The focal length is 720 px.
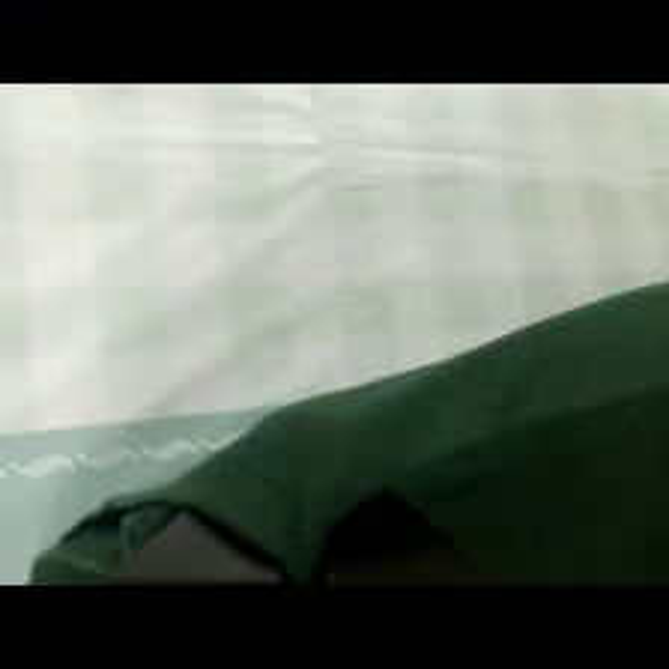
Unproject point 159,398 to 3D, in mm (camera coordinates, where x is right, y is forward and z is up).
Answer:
(-87, 409, -30)

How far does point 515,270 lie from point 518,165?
85mm

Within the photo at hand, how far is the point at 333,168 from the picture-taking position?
0.485 m

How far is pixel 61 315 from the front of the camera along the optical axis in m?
0.396

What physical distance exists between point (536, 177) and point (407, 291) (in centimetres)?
15.7

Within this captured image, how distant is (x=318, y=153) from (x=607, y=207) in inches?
10.02

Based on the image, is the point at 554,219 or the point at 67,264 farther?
the point at 554,219

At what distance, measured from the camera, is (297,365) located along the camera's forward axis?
0.447 meters

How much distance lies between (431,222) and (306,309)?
121 mm

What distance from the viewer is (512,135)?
0.553 meters

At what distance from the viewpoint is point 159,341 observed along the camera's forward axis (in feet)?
1.362

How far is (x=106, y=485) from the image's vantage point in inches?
15.28

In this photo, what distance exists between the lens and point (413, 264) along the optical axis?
496 millimetres

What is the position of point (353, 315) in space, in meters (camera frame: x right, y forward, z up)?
(0.027, 0.470, 0.020)

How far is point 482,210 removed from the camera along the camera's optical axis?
52.9 centimetres

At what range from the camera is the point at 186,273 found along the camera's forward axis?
430mm

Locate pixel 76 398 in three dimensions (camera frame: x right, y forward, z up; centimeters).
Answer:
(-12.8, 39.1, -2.9)

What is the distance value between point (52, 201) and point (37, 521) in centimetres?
17.6

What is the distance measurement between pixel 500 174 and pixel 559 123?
0.270ft
